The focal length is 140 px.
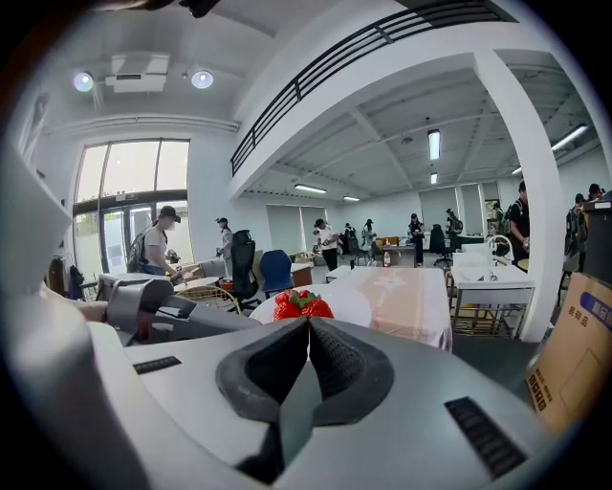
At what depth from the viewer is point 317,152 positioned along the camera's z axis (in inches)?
103.13

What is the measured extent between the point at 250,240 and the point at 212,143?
4181 mm

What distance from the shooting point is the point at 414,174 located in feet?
12.31

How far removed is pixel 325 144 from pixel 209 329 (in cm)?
301.1

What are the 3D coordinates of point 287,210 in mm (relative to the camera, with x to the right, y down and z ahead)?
(-793, -1312, 5154)

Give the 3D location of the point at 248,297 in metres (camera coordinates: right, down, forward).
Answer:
(-0.759, 0.639, 1.665)

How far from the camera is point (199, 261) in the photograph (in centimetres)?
337.5

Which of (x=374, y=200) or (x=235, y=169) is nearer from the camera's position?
(x=235, y=169)

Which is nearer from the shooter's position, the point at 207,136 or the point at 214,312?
the point at 214,312

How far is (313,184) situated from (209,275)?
3.79m

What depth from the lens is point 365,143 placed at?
232.1cm

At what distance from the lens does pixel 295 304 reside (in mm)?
166

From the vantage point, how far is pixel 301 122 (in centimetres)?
153.8

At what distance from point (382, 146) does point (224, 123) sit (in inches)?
184.31

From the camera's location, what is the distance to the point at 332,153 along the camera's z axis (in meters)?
2.69

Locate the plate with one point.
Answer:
(349, 304)

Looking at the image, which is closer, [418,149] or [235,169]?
[418,149]

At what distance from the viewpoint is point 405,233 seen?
4769 millimetres
